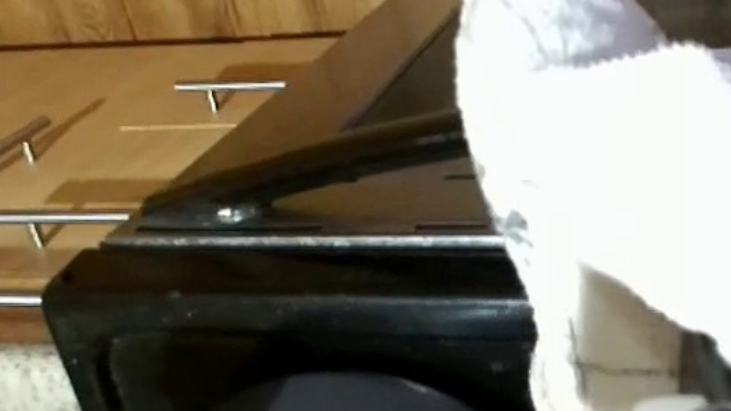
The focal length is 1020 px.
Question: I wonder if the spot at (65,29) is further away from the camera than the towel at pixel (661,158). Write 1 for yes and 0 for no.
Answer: 1

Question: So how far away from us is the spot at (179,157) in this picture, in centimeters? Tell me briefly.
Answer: The distance between the lens and the spot at (179,157) is 99.1 cm.

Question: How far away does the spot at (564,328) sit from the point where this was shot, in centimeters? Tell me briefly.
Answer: The distance from the camera to the spot at (564,328) is 16.6 cm.

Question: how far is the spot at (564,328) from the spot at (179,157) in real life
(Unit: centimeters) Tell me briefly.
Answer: Going straight from the spot at (179,157) to the spot at (564,328) covers 85.1 cm.

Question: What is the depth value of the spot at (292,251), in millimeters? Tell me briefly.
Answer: Relative to the camera, the spot at (292,251) sits at a depth of 527 mm.

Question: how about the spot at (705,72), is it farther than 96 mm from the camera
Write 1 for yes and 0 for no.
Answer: 1

